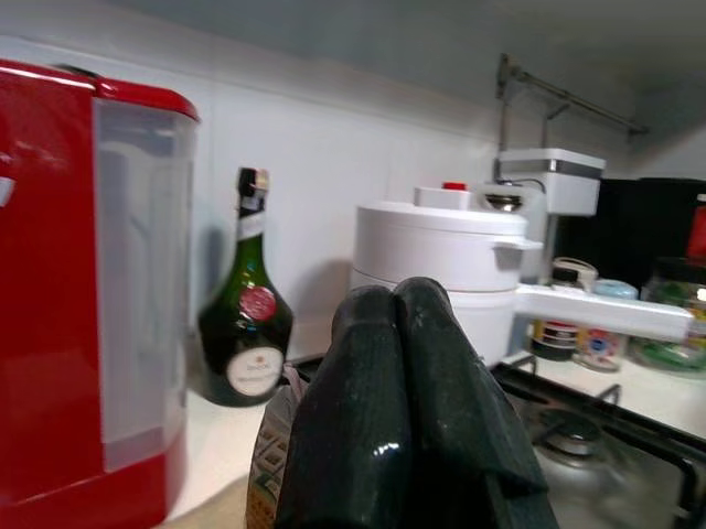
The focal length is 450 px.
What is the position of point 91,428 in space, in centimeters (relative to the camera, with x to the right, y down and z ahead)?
(-14.1, 8.7, 23.7)

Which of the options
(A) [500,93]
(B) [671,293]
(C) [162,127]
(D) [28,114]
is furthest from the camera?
(A) [500,93]

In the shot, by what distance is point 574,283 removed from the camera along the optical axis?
0.647 meters

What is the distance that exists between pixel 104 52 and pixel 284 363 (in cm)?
33.0

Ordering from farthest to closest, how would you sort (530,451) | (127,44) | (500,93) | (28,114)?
(500,93) → (127,44) → (28,114) → (530,451)

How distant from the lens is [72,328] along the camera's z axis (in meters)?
0.220

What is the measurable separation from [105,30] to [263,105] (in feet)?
0.542

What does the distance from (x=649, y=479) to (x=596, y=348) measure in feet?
1.023

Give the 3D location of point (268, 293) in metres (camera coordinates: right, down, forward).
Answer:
(-0.086, 0.029, 0.438)

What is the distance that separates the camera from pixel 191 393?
0.451 meters

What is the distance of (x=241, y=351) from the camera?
0.415 m

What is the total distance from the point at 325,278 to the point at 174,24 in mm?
336

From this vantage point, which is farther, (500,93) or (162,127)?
(500,93)

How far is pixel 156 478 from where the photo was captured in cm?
27.2

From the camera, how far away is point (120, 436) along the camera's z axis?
250mm

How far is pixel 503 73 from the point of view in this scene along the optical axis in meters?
0.817

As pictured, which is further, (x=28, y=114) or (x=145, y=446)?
(x=145, y=446)

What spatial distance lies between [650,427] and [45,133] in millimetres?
556

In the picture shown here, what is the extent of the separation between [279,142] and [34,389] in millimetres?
381

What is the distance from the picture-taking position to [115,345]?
0.238 metres

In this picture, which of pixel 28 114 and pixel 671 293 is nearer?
pixel 28 114

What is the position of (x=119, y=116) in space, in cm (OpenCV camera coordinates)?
(-11.7, -7.3, 21.9)

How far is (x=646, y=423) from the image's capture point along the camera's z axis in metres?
0.459
